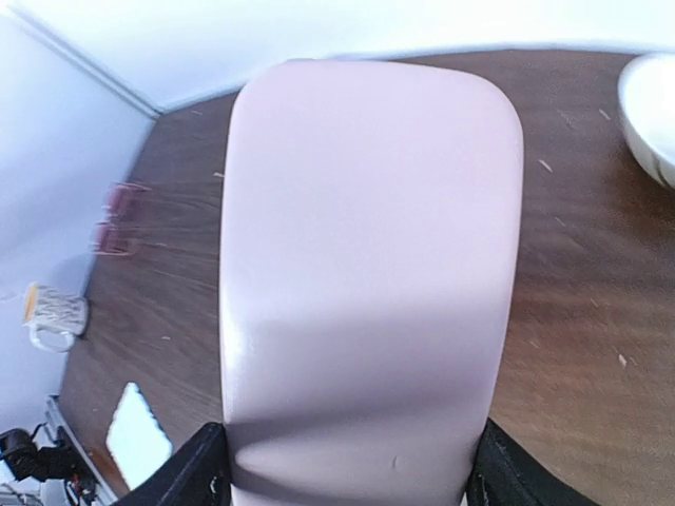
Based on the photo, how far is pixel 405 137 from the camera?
0.072 m

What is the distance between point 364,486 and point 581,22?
453 millimetres

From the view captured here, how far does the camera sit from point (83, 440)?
1.519 ft

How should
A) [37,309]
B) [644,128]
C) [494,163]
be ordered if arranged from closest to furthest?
1. [494,163]
2. [644,128]
3. [37,309]

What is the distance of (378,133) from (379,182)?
0.011 meters

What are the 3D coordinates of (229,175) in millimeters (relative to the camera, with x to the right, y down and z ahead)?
(-25, -17, 76)

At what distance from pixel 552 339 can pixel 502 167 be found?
0.213m

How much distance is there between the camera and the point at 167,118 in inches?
26.47

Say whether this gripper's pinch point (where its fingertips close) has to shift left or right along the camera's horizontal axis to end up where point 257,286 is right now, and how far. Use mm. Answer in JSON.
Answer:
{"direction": "left", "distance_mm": 20}

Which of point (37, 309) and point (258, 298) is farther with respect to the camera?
point (37, 309)

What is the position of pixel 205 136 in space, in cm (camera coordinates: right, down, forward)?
(-23.0, -19.1, 54.9)

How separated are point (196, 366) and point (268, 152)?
379 millimetres

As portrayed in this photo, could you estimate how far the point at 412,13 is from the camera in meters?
0.361

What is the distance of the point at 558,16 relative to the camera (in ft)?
0.940

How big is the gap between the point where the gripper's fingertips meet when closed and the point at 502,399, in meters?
0.188

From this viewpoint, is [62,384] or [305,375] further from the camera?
[62,384]

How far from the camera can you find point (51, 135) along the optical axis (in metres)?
0.557

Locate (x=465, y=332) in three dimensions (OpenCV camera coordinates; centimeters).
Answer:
(2.7, 1.8, 7.4)

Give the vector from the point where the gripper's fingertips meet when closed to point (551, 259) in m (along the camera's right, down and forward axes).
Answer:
(0.160, -0.047, 0.155)

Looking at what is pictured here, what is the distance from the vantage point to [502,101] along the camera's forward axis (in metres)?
0.072

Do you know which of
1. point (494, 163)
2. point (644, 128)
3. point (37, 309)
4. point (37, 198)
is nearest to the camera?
point (494, 163)

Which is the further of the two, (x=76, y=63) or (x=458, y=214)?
(x=76, y=63)

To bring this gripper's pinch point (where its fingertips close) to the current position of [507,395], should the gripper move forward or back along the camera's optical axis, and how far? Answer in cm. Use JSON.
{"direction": "forward", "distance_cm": 13.7}

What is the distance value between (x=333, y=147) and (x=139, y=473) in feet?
1.721

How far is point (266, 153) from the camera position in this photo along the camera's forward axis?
0.074 metres

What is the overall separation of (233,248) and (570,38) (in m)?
0.428

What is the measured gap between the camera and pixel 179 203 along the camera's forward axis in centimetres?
51.2
